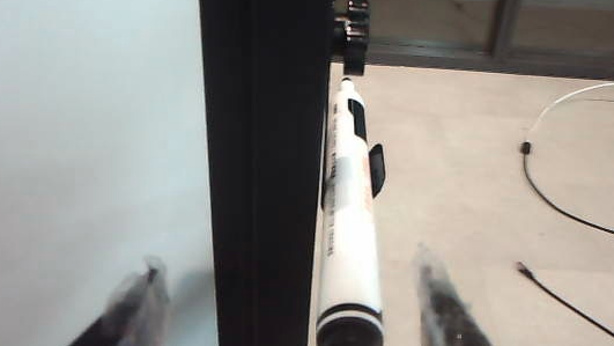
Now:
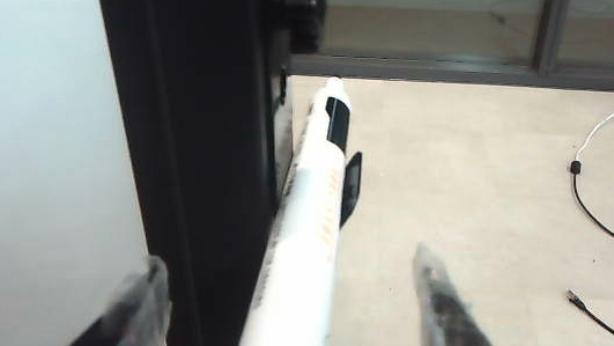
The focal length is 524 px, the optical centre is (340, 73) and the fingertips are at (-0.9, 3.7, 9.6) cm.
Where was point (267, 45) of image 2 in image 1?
[328, 71]
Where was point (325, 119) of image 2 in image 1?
[350, 117]
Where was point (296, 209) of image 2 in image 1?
[345, 187]
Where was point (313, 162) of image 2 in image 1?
[348, 152]
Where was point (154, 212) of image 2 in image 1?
[226, 187]
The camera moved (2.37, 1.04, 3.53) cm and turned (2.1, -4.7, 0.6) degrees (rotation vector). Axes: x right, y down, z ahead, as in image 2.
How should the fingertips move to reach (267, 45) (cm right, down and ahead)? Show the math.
In image 1: (328, 71)
Lens distortion: small
Without the rotation = (328, 71) rotated by (-2.1, 4.7, -0.6) degrees = (371, 90)
Shift in x = 371 − 267 = 104 px
Pixels from centre = 371 − 340 = 31 px
Depth = (focal length × move right − pixels from centre × move ahead) ÷ shift = (524 × 2.37 − 31 × 3.53) ÷ 104 = (1241.88 − 109.43) ÷ 104 = 1132.45 ÷ 104 = 10.9 cm
Right of the camera = (x − centre x) × depth ÷ focal length = (267 − 340) × 10.9 ÷ 524 = -1.5 cm
Down from the camera = (y − centre y) × depth ÷ focal length = (45 − 73) × 10.9 ÷ 524 = -0.6 cm
Offset = (right, down, depth) − fingertips = (-1.5, -0.6, 10.9) − (-0.9, 3.7, 9.6) = (-0.6, -4.3, 1.3) cm
Between the fingers? no
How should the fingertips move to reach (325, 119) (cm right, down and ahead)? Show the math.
In image 1: (350, 117)
Lens distortion: small
Without the rotation = (350, 117) rotated by (-2.1, 4.7, -0.6) degrees = (394, 136)
Shift in x = 394 − 325 = 69 px
Pixels from centre = 394 − 340 = 54 px
Depth = (focal length × move right − pixels from centre × move ahead) ÷ shift = (524 × 2.37 − 54 × 3.53) ÷ 69 = (1241.88 − 190.62) ÷ 69 = 1051.26 ÷ 69 = 15.2 cm
Right of the camera = (x − centre x) × depth ÷ focal length = (325 − 340) × 15.2 ÷ 524 = -0.4 cm
Down from the camera = (y − centre y) × depth ÷ focal length = (119 − 73) × 15.2 ÷ 524 = 1.3 cm
Offset = (right, down, depth) − fingertips = (-0.4, 1.3, 15.2) − (-0.9, 3.7, 9.6) = (0.5, -2.4, 5.6) cm
Between the fingers? no
